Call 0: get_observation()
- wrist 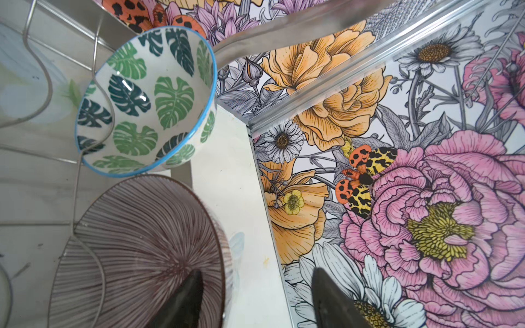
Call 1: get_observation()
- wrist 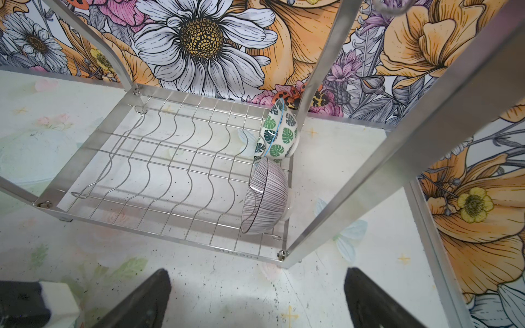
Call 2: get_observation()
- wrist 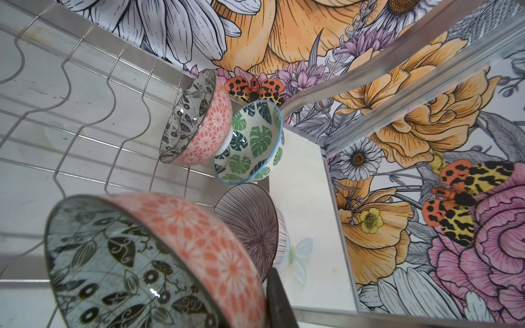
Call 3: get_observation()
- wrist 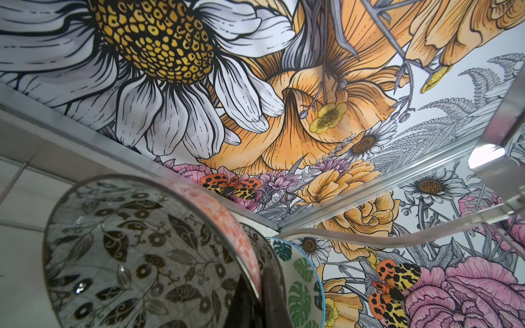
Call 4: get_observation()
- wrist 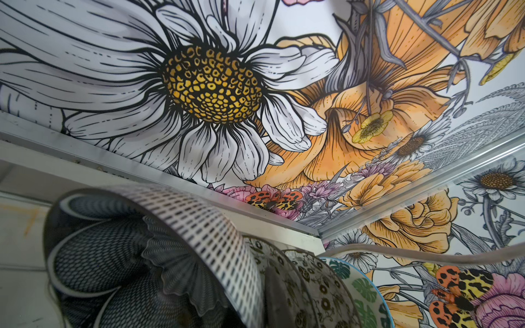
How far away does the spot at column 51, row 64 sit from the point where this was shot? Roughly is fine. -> 15 cm
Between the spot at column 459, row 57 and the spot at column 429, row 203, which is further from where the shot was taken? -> the spot at column 429, row 203
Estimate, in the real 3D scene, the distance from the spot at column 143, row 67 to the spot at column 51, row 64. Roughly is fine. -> 7 cm
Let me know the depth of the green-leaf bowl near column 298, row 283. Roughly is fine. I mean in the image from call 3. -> 23 cm
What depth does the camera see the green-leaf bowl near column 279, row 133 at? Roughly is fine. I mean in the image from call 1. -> 29 cm
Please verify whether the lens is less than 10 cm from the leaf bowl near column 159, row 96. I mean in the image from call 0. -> no
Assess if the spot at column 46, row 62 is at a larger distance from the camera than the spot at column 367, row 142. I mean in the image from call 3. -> no
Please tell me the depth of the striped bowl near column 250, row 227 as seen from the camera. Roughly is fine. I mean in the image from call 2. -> 24 cm
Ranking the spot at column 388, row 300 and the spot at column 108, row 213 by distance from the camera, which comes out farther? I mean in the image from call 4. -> the spot at column 388, row 300
